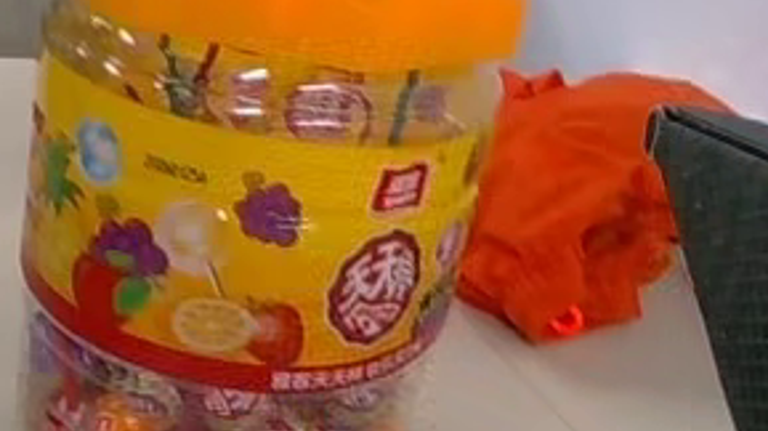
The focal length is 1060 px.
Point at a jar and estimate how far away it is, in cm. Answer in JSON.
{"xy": [269, 91], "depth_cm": 28.1}
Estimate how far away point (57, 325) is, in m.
0.327
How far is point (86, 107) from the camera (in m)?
0.302
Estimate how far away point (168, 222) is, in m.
0.295
